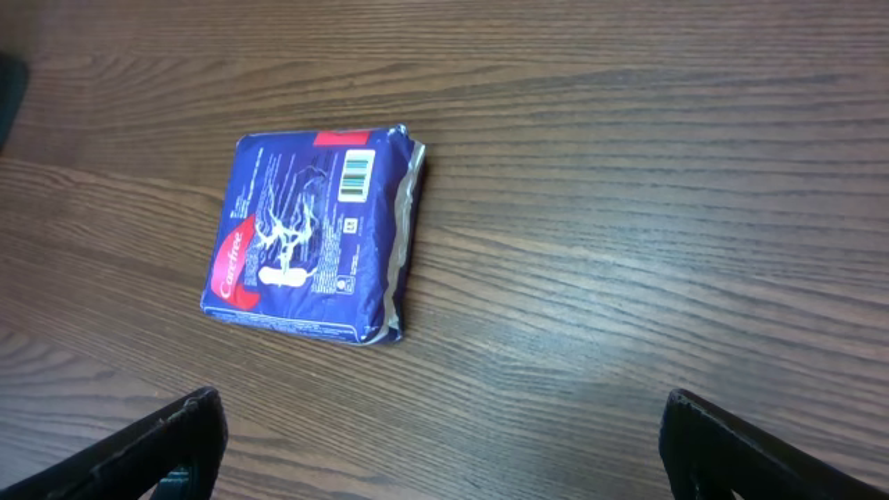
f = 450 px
[request] wrist view, how much up or down to line the jaws with the barcode?
[reply] up by 9 mm
[request] how far forward must the claw go to be level with the barcode
[reply] 193 mm
[request] How far must the arm move sideways so the gripper is aligned with the barcode?
[reply] left by 49 mm
